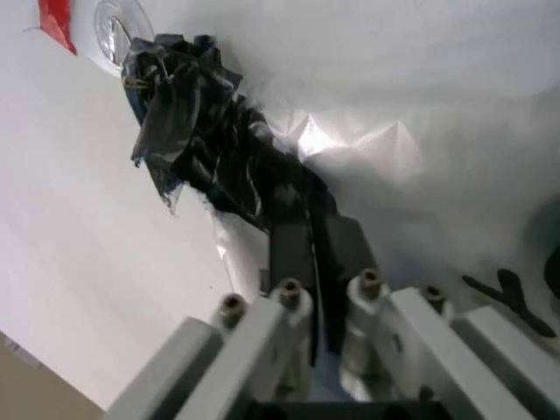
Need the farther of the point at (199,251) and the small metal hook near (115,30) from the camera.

the point at (199,251)

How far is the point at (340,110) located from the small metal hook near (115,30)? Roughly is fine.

13 cm

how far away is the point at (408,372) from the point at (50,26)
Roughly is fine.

23 cm

